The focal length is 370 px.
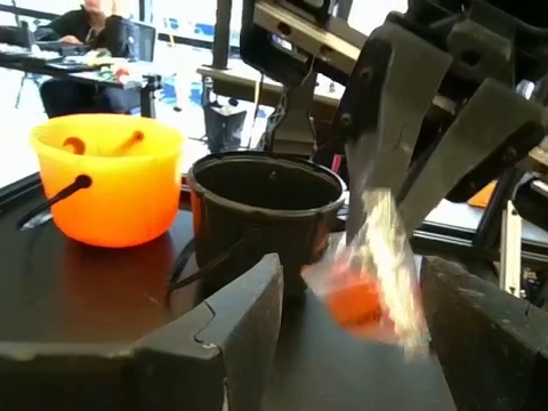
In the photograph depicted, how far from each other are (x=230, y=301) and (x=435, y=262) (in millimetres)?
54

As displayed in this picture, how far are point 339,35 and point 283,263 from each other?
0.254 m

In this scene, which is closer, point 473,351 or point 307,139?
point 473,351

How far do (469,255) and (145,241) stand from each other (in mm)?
494

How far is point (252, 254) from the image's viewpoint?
1.199 feet

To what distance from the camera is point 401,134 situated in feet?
0.416

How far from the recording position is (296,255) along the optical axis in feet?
1.226

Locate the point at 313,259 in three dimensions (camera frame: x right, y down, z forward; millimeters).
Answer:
(43, 58, 394)

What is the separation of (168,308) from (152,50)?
2429 millimetres

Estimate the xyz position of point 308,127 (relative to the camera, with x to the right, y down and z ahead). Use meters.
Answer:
(0.053, -0.116, 0.550)

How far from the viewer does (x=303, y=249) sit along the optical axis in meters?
0.374

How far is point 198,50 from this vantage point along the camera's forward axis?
2969 mm

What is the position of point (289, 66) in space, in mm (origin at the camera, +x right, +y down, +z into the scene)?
(8, -68, 182)

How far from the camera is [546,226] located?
167 millimetres

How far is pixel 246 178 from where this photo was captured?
493mm

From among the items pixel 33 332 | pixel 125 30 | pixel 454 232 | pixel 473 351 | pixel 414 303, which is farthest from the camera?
pixel 125 30

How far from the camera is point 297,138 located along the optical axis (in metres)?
0.547

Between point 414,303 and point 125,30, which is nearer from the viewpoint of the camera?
point 414,303

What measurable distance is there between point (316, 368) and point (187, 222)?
1.004 feet

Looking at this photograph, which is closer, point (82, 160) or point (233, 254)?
point (233, 254)

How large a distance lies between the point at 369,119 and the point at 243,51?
70 mm

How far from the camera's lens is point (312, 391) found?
1.093ft

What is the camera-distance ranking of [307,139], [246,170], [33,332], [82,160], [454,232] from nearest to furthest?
1. [33,332]
2. [82,160]
3. [246,170]
4. [307,139]
5. [454,232]
